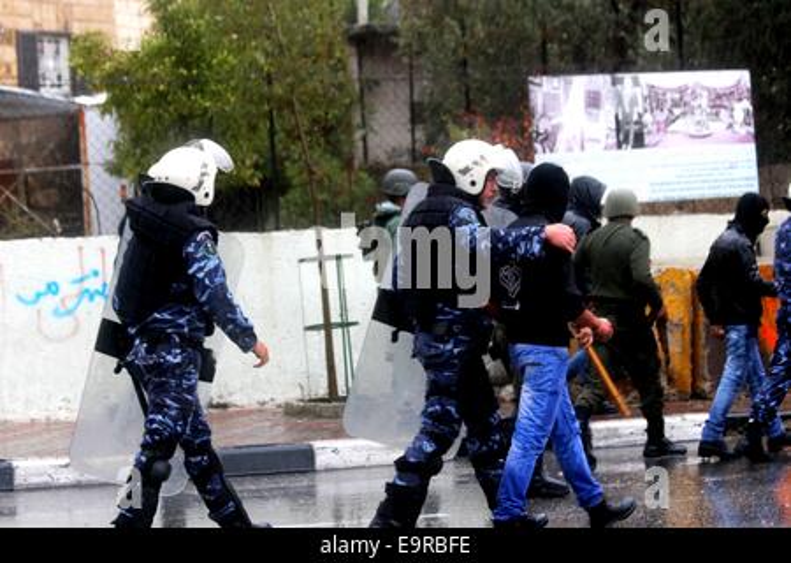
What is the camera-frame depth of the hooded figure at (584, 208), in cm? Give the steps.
Edge pixels: (591, 176), (579, 241)
Actual size parallel to the image plane ≈ 39.2 cm
Size in pixels = √((591 − 579)² + (241 − 176)²) = 66 px
Focal length ≈ 3130 px
Distance from the camera = focal length × actual size ÷ size in pixels = 3130 × 39.2 ÷ 66 = 1859.0 cm
